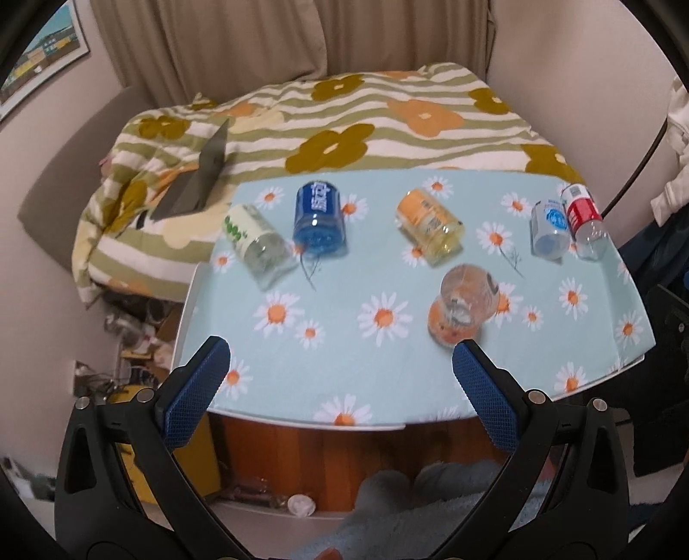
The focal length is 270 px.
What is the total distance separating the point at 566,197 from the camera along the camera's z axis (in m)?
0.336

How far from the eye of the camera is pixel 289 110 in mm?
1011

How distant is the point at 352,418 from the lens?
0.816ft

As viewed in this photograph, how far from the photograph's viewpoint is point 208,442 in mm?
763

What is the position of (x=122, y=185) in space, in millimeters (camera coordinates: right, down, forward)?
(-888, -314, 759)

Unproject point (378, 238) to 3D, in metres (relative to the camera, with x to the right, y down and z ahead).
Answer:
(0.050, -0.036, 0.372)

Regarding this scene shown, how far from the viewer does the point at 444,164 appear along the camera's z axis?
0.626 metres

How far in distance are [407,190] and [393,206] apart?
0.145 ft

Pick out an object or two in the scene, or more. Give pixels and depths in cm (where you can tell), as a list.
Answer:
- laptop (198,181)
- table (301,396): 26.8 cm
- flower-print bed (345,125): 85.4 cm

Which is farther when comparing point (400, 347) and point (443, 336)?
point (400, 347)

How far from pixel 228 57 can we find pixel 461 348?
170.0 centimetres

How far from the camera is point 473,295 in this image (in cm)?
22.1

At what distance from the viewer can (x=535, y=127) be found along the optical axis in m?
0.880

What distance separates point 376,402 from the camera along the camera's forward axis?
0.256 meters

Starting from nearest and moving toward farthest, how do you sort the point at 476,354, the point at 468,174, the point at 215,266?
the point at 476,354
the point at 215,266
the point at 468,174

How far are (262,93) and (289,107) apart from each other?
28.7cm

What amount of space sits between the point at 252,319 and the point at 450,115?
0.998 metres

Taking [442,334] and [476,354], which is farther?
[442,334]
